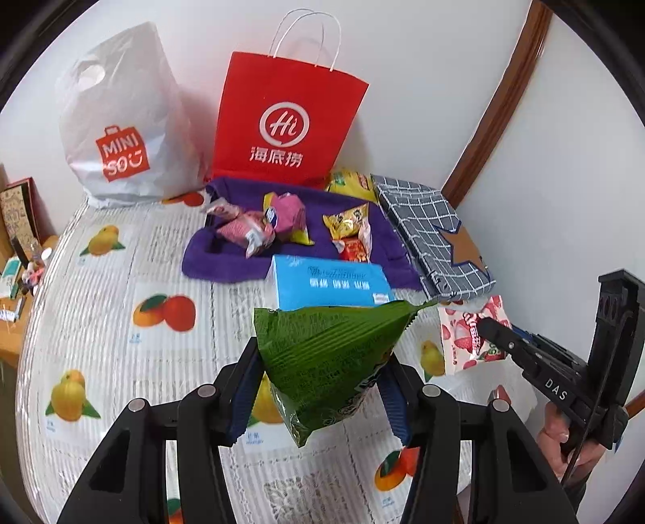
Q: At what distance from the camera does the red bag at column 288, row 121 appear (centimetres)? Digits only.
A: 35.2
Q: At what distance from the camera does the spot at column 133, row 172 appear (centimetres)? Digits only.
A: 28.8
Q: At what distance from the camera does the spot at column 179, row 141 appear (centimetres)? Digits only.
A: 30.6
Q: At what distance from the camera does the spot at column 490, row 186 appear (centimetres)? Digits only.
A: 57.1
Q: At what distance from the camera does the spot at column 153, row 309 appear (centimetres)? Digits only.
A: 25.2
